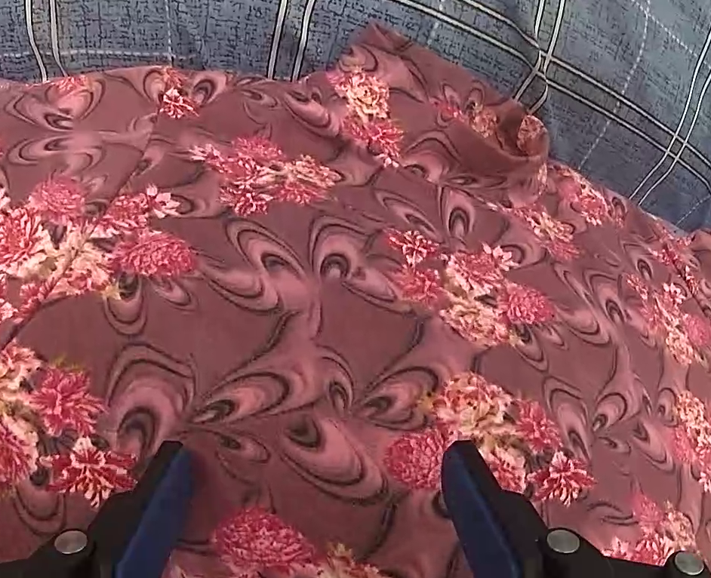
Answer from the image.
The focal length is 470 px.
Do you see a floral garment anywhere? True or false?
true
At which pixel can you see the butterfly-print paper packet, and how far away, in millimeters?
butterfly-print paper packet not visible
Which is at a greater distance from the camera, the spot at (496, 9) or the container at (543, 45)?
no container in view
